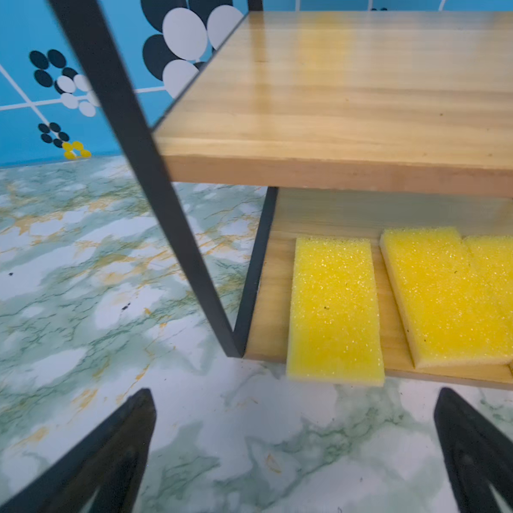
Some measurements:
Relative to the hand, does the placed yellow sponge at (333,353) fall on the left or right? Right.
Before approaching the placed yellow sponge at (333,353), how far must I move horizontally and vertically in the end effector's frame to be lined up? Right 0.029 m, down 0.069 m.
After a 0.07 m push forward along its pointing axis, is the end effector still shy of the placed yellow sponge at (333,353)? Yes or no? Yes.
